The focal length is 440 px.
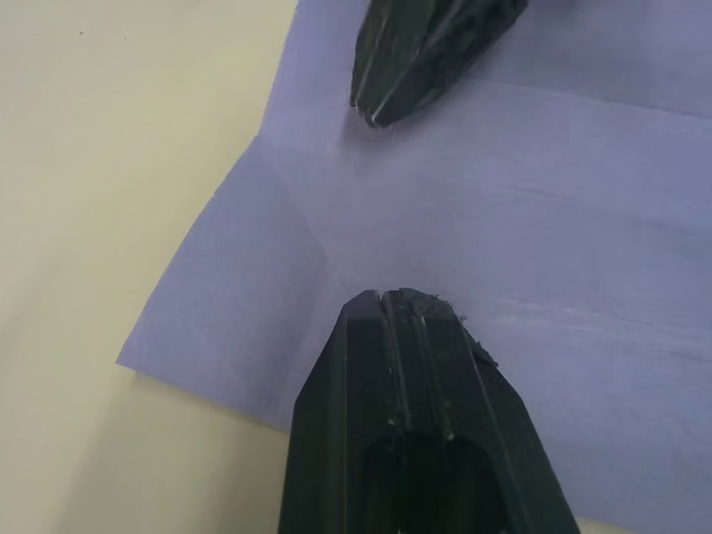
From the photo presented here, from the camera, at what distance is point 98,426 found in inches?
3.45

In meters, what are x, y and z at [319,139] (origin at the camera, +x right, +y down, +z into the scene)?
(-0.010, -0.033, 0.116)

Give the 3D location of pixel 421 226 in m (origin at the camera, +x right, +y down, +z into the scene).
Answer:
(0.016, -0.010, 0.107)

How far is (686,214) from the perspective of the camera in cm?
10.1

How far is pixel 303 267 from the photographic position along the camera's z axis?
0.328ft

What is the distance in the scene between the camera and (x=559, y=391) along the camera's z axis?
85 millimetres

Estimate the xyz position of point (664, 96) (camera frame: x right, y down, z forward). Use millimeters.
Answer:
(79, -44, 111)

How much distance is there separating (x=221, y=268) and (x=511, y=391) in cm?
6.5

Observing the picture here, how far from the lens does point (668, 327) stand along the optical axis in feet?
0.30

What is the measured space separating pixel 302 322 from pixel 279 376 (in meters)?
0.01

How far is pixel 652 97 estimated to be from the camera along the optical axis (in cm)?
11.2

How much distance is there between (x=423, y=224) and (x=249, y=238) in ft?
0.14

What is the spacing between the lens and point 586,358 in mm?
89

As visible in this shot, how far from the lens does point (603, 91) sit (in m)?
0.11

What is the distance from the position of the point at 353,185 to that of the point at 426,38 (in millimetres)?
37

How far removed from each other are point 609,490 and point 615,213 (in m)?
0.06

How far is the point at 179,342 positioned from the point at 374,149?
0.217ft

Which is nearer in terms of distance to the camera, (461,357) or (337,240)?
(461,357)

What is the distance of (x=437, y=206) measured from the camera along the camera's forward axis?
0.11m
